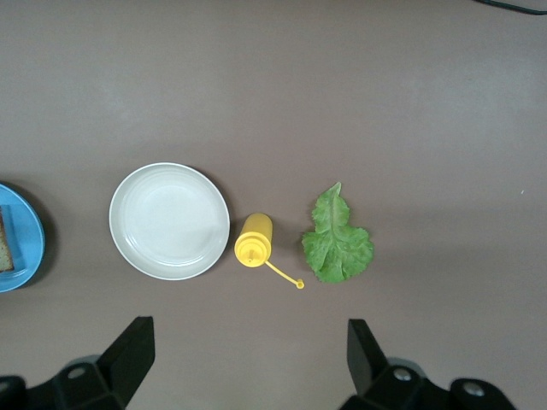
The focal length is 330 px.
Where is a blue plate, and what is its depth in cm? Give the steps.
Position in the image: (21, 221)
Edges: (22, 198), (22, 284)
Span in the image = 284 - 198 = 86 px
Physical span ≈ 14.8 cm
Distance = focal length · physical span / span in the image = 330 · 14.8 / 86 = 56.8 cm
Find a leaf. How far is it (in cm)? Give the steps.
Position in the image: (338, 251)
Edges: (315, 207), (353, 275)
Span in the image = √((353 - 315)² + (275 - 207)²) = 78 px
Physical span ≈ 13.8 cm
Distance = focal length · physical span / span in the image = 330 · 13.8 / 78 = 58.4 cm
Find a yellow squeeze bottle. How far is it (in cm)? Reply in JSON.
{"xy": [253, 243], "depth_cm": 41.9}
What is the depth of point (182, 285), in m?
0.59
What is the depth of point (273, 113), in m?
0.53
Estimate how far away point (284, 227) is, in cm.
56.7
